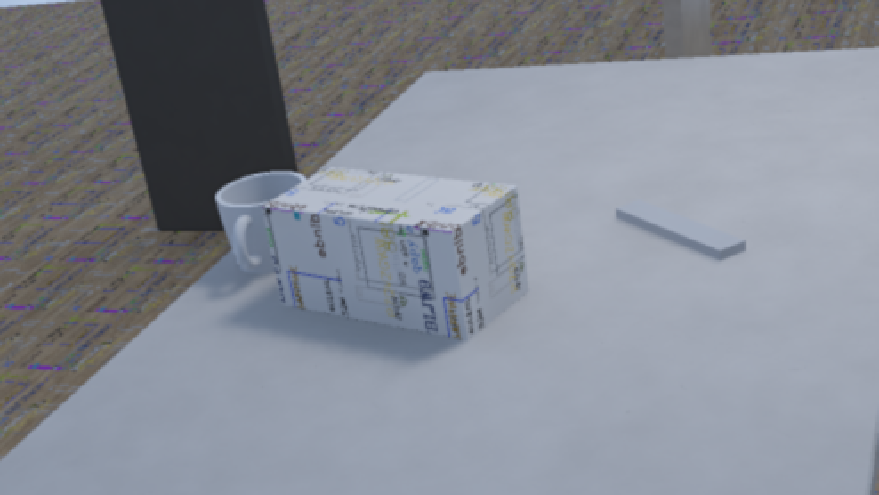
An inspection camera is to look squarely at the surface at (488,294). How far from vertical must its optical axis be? Around 90 degrees.
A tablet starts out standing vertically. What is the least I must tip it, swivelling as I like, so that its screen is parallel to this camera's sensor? Around 23 degrees.
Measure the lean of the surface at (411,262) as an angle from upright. Around 0 degrees.
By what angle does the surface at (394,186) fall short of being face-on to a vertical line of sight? Around 0 degrees.
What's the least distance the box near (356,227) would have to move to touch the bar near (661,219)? Around 12.7 cm.
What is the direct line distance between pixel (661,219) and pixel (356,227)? Around 25.7 cm.
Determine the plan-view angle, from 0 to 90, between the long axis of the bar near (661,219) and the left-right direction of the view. Around 59 degrees.
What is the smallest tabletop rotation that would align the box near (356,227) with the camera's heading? Around 52 degrees.
